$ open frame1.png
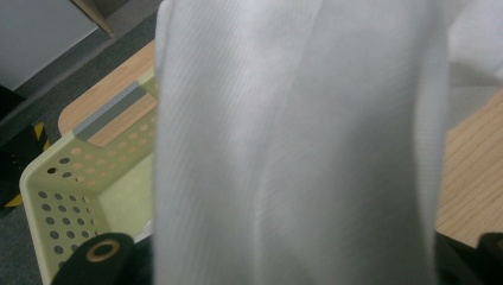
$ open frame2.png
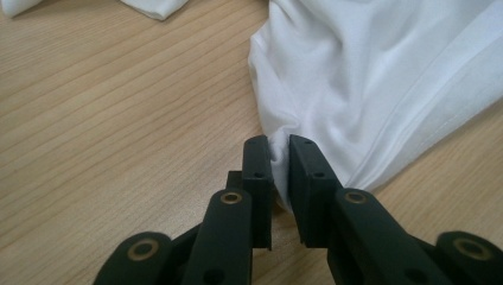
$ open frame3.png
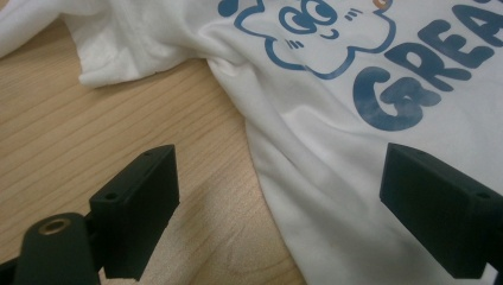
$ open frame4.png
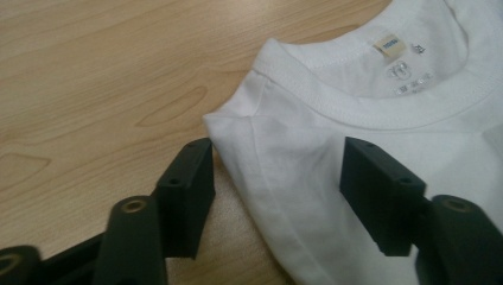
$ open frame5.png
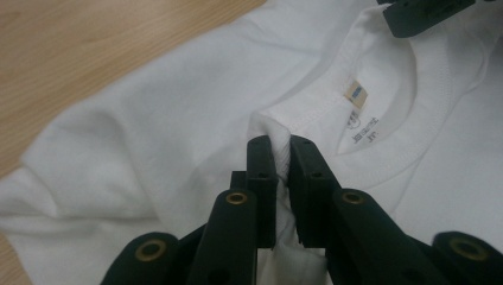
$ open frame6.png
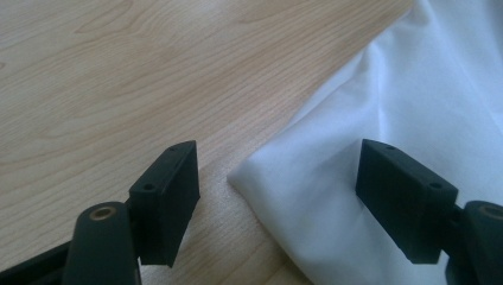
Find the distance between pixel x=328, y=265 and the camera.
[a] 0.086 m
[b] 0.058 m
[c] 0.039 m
a
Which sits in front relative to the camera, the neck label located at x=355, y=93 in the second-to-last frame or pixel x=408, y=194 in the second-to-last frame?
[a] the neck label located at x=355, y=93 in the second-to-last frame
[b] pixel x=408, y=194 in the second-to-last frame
b
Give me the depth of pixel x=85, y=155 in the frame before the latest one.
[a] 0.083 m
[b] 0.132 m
a
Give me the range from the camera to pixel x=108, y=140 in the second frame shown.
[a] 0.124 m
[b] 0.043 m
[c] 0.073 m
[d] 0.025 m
a
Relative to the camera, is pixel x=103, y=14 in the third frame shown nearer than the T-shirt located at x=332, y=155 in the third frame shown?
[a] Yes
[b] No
b
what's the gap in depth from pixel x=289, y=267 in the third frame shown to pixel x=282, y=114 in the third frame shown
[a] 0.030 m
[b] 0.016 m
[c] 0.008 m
a
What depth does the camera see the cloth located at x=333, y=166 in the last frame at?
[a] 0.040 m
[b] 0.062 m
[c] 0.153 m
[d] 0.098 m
d
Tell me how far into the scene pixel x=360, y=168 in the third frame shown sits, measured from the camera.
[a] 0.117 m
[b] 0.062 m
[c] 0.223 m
a
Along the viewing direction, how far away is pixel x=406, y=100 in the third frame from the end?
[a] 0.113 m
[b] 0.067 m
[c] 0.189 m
a
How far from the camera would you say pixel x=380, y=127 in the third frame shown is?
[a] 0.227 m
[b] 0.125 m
b
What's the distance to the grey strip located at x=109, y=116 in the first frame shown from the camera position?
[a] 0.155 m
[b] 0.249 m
b
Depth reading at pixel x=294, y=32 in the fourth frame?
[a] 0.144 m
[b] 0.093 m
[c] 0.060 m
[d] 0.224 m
a
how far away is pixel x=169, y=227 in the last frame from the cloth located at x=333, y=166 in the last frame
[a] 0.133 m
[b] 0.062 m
b
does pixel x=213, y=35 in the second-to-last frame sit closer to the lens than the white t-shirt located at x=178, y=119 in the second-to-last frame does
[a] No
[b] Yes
a
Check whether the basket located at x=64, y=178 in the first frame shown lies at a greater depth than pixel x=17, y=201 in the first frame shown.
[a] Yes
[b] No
b
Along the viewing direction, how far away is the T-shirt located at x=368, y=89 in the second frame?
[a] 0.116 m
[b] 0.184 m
a
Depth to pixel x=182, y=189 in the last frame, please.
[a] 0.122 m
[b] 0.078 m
b
